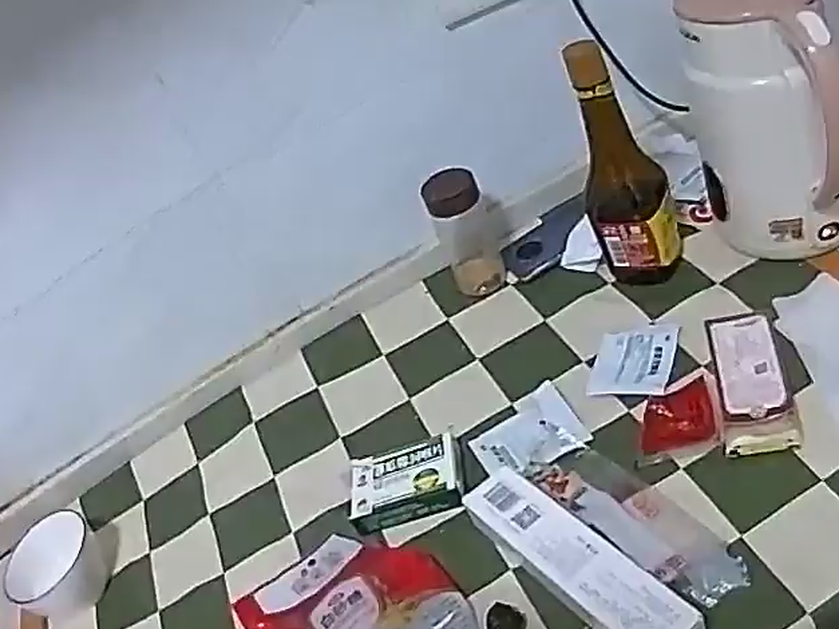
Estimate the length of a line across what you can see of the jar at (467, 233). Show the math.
Real size ≈ 13.6 cm
Edge pixels: (443, 171), (490, 291)
Size in the image = √((490 − 443)² + (291 − 171)²) = 129 px
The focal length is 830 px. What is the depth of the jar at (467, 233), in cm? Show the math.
Depth = focal length × real size ÷ size in the image = 830 × 13.6 ÷ 129 = 87.5 cm
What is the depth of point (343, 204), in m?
0.797
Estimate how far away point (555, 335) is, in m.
0.776
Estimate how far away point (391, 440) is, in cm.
75.6
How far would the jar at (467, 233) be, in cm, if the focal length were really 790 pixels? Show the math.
Depth = focal length × real size ÷ size in the image = 790 × 13.6 ÷ 129 = 83.3 cm
